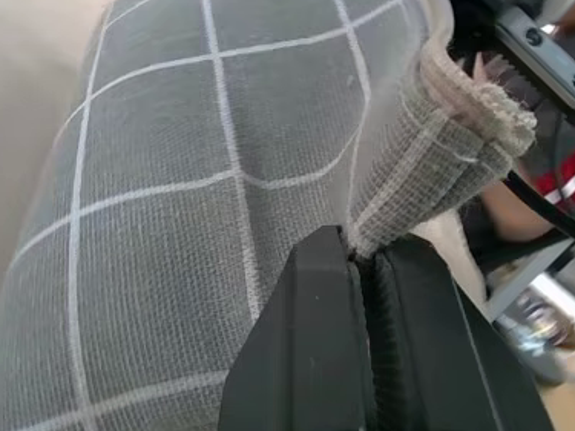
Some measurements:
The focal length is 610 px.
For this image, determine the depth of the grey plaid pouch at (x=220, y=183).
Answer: 5.2 inches
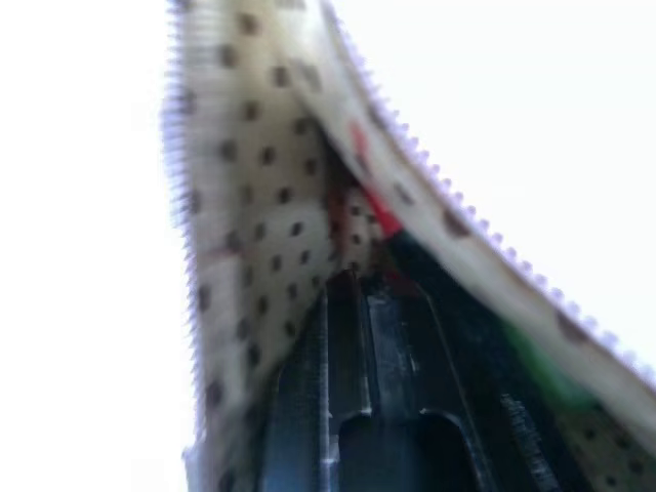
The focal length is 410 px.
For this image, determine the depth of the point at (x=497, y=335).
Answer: 2.5 inches
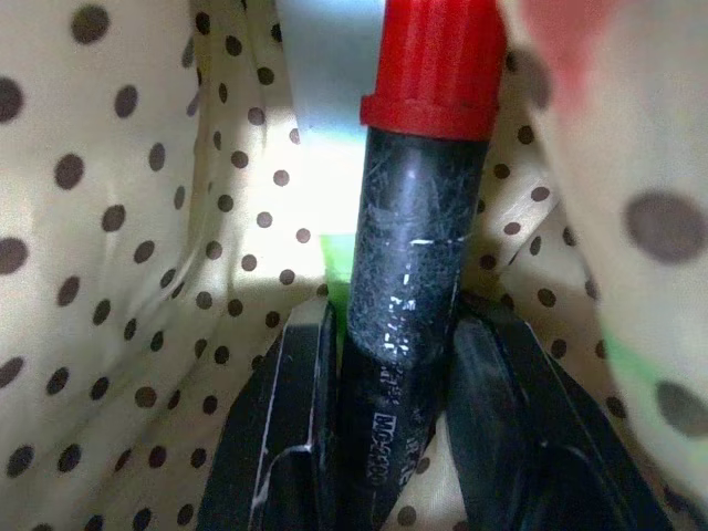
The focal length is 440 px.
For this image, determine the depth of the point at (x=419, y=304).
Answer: 3.0 inches
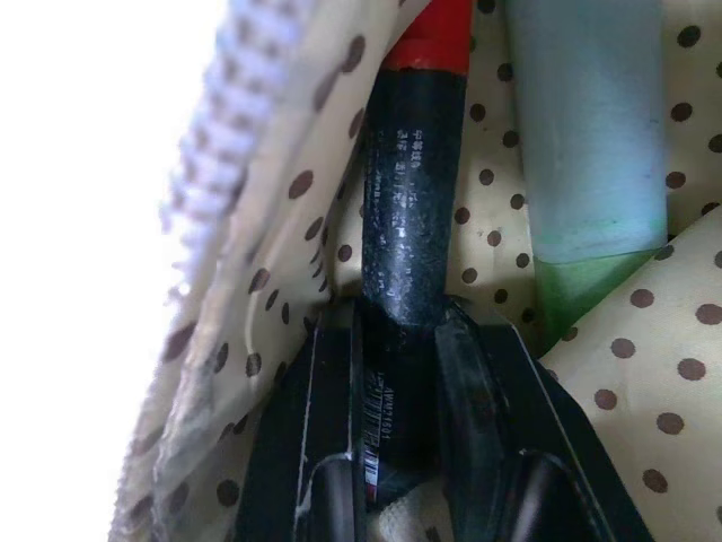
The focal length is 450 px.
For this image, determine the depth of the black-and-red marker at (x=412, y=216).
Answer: 3.1 inches
